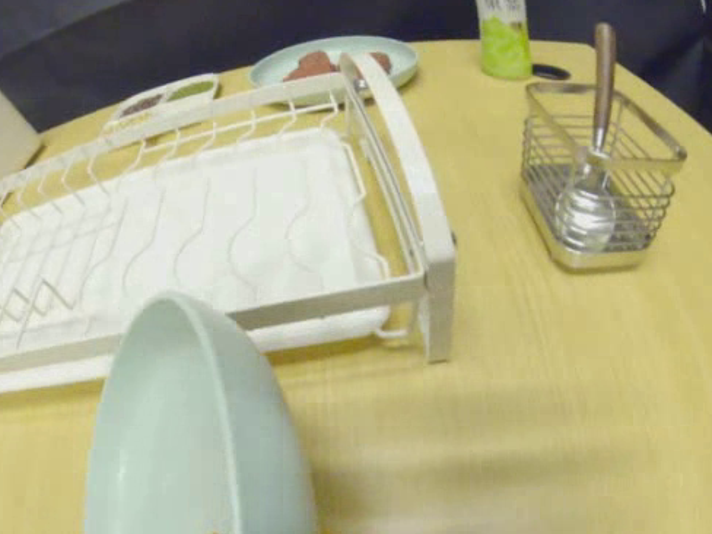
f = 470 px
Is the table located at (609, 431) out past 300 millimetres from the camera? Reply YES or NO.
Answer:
NO.
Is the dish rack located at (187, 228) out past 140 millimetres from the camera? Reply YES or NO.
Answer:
YES.
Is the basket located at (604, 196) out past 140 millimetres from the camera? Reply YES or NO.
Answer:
YES.
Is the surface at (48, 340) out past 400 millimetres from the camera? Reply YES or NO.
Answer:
NO.
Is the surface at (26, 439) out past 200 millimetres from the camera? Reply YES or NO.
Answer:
YES.
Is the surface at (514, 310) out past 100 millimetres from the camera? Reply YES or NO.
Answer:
YES.
